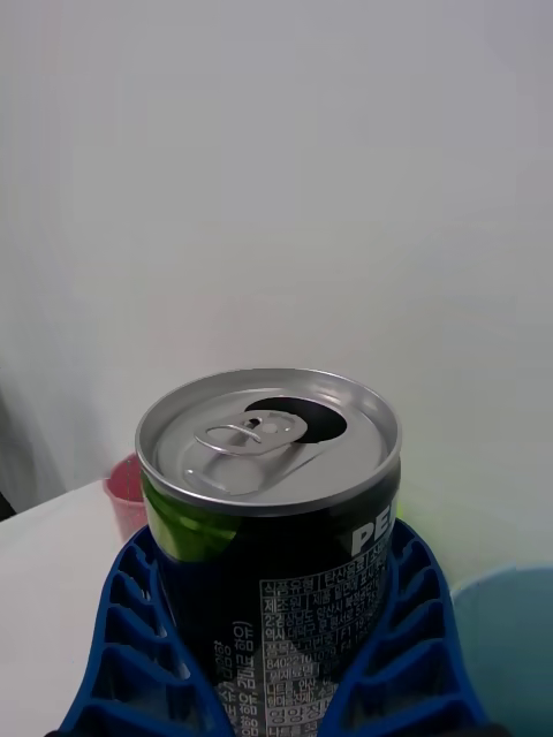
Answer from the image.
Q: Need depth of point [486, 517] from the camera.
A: 36.0 centimeters
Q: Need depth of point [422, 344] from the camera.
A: 35.6 centimeters
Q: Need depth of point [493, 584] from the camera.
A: 27.3 centimeters
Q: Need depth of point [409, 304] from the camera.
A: 35.4 centimeters
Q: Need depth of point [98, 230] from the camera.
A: 70.8 centimeters
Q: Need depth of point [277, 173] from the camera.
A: 41.4 centimeters
